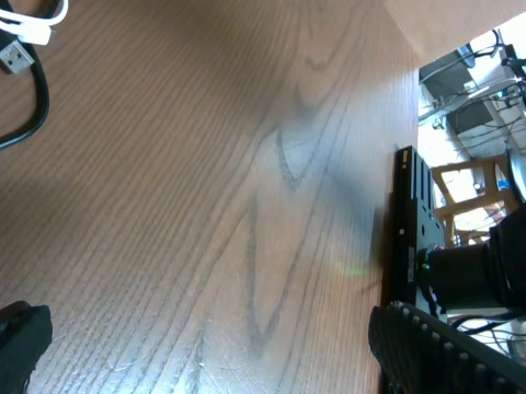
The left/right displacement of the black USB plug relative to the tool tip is 0.106 m to the left.
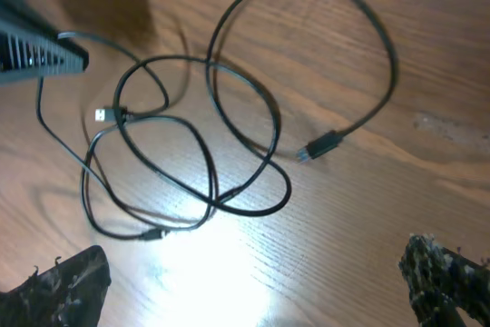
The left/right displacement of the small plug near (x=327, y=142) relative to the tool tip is 0.074 m to the right.
